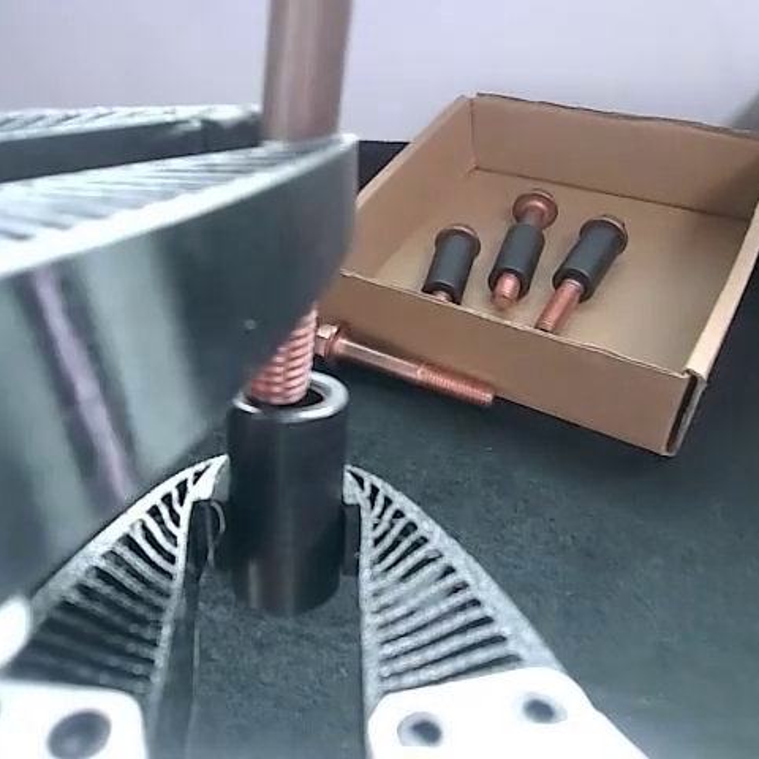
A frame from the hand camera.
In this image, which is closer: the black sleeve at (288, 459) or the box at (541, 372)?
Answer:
the black sleeve
